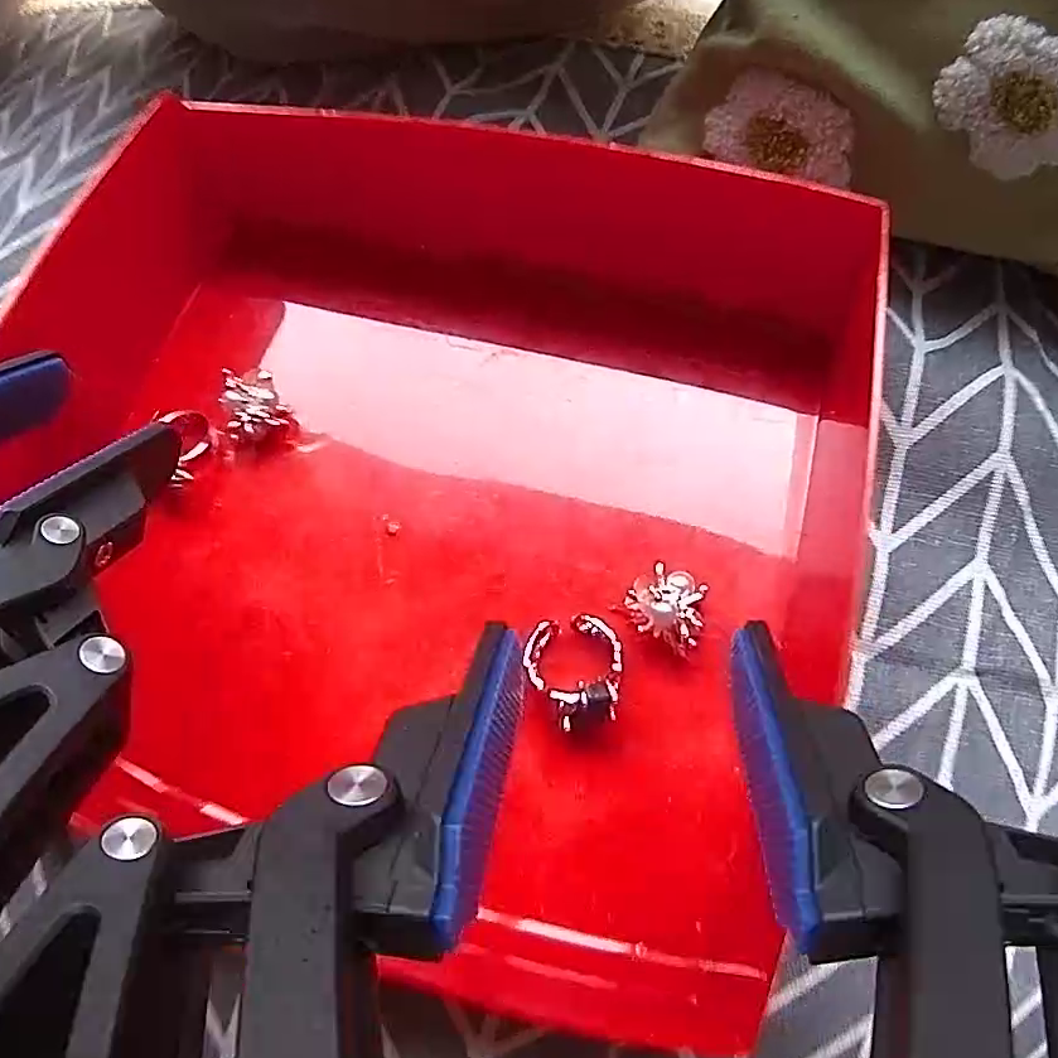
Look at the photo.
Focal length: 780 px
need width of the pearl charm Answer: 19 mm.
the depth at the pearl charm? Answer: 170 mm.
